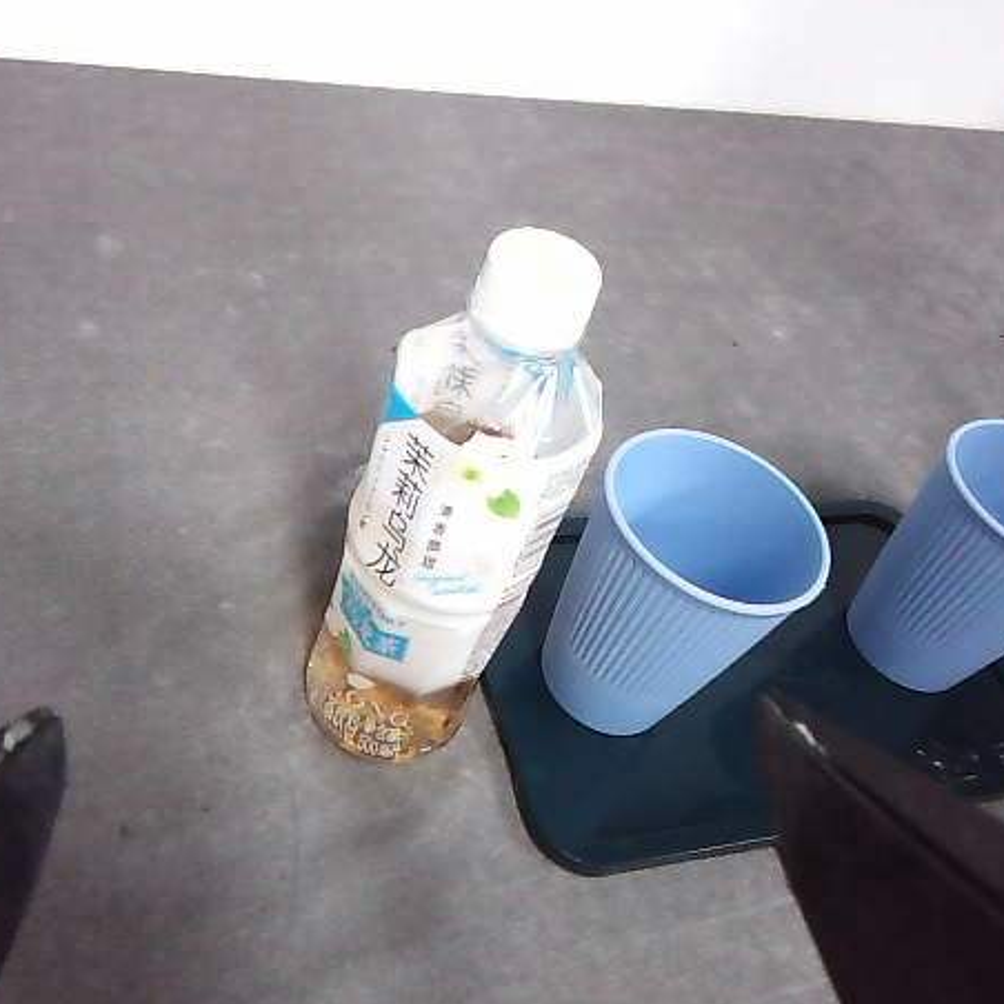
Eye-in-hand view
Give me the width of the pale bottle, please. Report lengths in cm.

5.9

